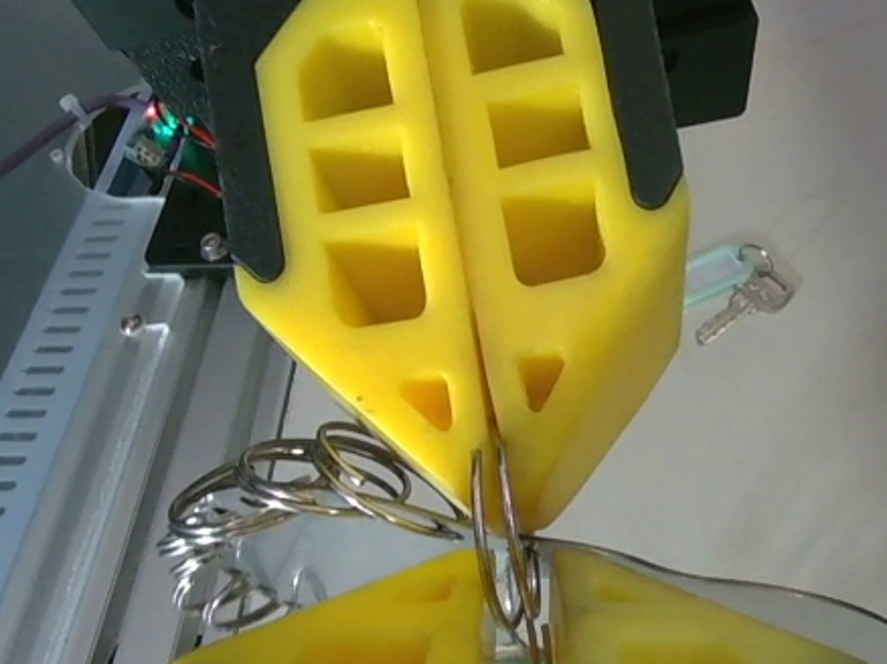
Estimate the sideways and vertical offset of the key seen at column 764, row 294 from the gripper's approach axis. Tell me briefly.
Move 10.7 centimeters to the right and 8.2 centimeters down.
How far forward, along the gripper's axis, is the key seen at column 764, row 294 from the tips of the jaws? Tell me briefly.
24.9 centimeters or so.
